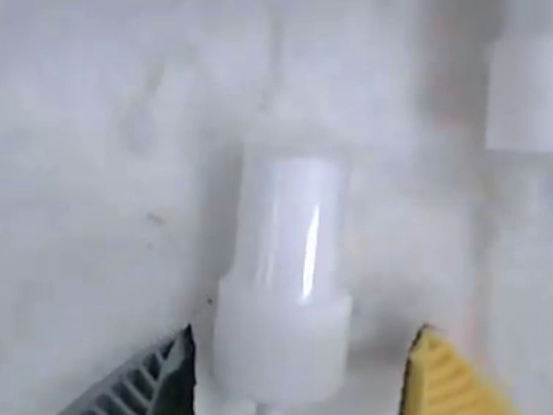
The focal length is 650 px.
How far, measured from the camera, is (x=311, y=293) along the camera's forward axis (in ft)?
0.41

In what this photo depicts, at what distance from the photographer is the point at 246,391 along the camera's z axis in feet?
0.42

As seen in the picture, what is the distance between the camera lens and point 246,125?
5.03 inches

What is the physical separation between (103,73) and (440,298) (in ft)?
0.27

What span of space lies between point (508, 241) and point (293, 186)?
4.8 cm

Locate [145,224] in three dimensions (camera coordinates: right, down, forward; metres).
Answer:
(-0.026, 0.003, 0.130)

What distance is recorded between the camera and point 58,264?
0.426ft

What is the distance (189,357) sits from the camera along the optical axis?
0.400ft

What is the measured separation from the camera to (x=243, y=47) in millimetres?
125

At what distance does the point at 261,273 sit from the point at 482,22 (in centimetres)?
6.2

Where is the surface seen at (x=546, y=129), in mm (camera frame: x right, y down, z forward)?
(47, -13, 119)

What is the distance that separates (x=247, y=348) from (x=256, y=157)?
0.04 metres

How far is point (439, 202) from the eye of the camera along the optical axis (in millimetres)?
134

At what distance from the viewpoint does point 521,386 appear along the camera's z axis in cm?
14.4

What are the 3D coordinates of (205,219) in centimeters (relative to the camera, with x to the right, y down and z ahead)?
(-1.4, 0.2, 13.1)

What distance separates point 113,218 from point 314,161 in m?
0.04

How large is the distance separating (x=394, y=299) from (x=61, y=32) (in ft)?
0.28

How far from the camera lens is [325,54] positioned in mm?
127
